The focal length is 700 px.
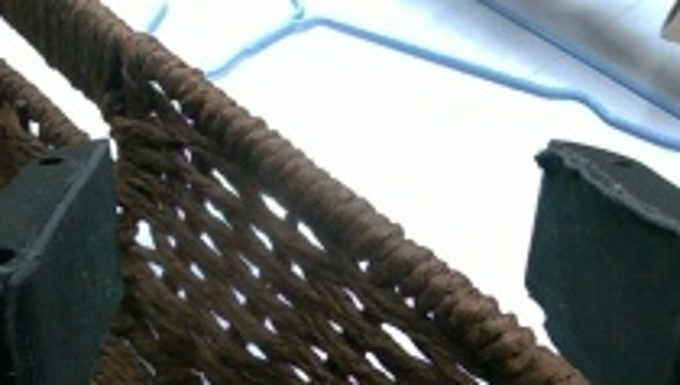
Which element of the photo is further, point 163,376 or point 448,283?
point 163,376

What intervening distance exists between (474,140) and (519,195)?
1.45 inches

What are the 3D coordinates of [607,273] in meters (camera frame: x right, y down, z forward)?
(0.035, 0.011, 0.095)

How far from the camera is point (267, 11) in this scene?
382 millimetres

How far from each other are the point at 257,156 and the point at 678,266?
8.9 cm

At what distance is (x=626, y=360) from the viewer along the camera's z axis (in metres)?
0.091

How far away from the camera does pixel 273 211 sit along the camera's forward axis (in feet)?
0.508

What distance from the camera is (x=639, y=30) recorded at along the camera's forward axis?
17.73 inches

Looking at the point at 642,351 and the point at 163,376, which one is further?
the point at 163,376

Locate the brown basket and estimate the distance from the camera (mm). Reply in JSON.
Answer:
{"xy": [276, 189], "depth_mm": 150}

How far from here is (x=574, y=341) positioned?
10.3 centimetres

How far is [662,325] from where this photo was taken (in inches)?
3.30

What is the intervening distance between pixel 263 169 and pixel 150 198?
0.051m

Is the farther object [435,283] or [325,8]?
[325,8]

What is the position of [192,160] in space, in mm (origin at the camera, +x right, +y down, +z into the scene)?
(-36, -8, 168)

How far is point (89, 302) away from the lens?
93 mm

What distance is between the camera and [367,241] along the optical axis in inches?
5.34

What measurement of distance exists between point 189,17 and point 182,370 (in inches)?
8.25
